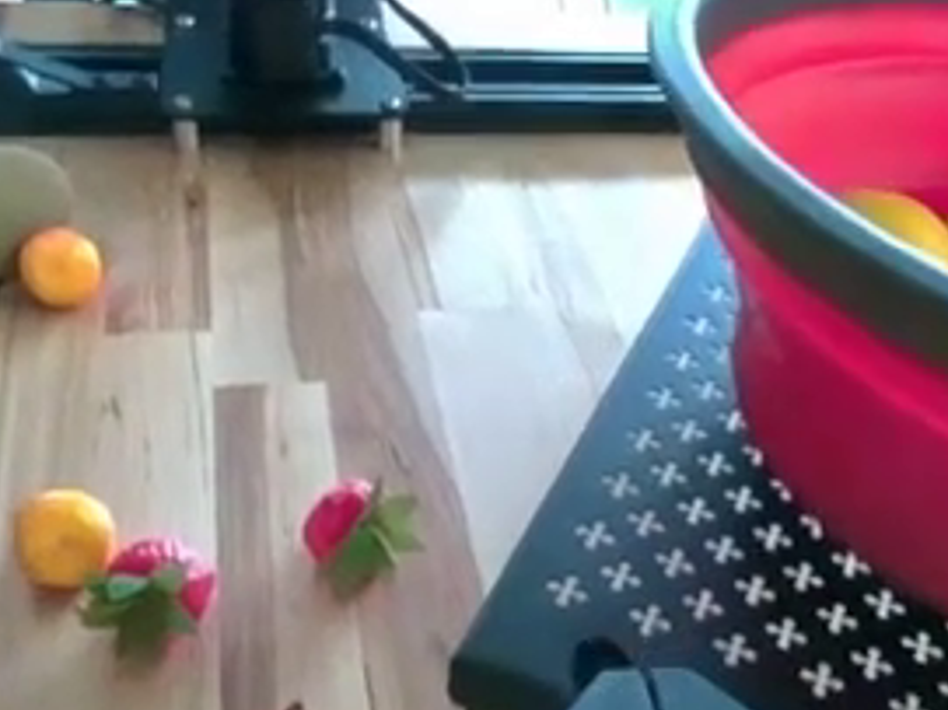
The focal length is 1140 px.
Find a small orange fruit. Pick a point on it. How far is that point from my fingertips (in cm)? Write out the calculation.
Where the fingertips would meet: pixel (664, 706), depth ~ 10.9 cm
Small orange fruit: pixel (61, 529), depth ~ 35.7 cm
Ahead = object depth - fingertip depth = 35.7 - 10.9 = 24.8 cm
Right of the fingertips ~ -16.7 cm
Down from the fingertips ~ -1.3 cm
Straight-line distance = sqrt(ahead**2 + right**2 + down**2) = sqrt(24.8**2 + (-16.7)**2 + (-1.3)**2) = 29.9 cm
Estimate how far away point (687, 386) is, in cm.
25.5
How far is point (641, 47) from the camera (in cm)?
70.9
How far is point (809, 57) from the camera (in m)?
0.25
